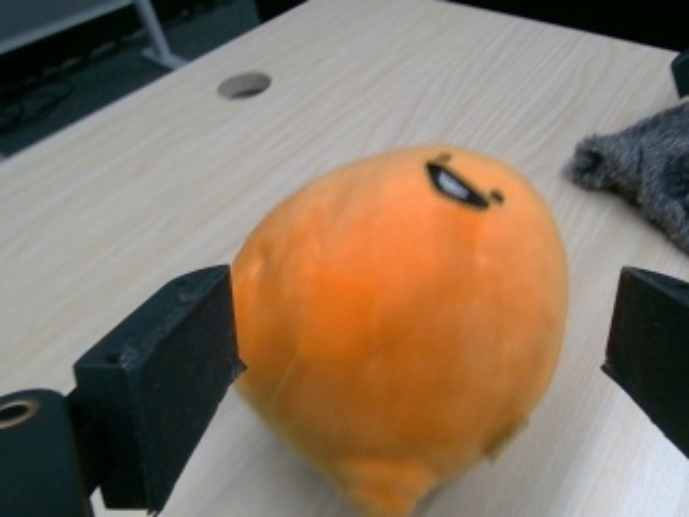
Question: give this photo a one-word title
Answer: plushie

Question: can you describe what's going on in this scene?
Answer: a round orange plush toy with a small smiling face sits on a light wood table, between two black gripper jaws. part of something grey and fuzzy shows at the right edge. the table has a round hole in it, and the background behind it is dark.

Question: If I drew a straight line from the spot near (399, 324) to the spot at (427, 356), how long would it be in centimetres? Reply in plain English.
Answer: I get 1.3 cm.

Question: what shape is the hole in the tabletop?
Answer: round, like an oval from here

Question: Guess how far the spot at (332, 324) is from the lens. Give it in centimetres. Reply in plain English.
Answer: Depth: 13.8 cm.

